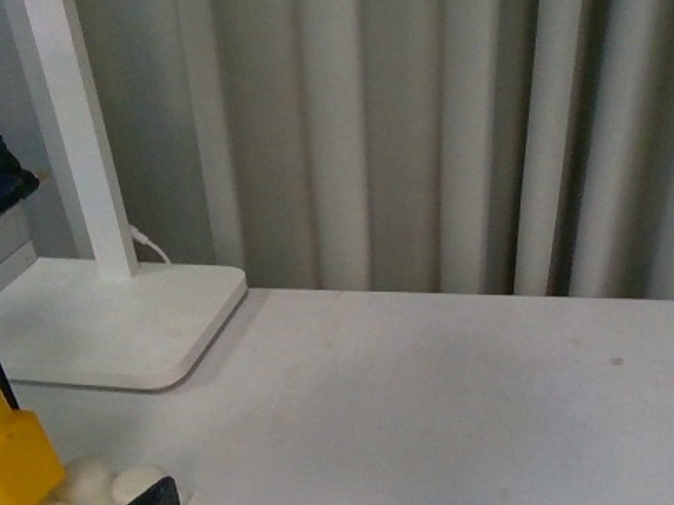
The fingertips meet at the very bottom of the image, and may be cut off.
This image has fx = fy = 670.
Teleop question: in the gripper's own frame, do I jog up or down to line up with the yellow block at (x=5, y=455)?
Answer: down
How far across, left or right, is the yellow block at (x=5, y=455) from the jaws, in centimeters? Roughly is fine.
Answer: left by 15 cm
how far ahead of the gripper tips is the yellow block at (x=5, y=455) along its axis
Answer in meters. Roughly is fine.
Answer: 0.12 m
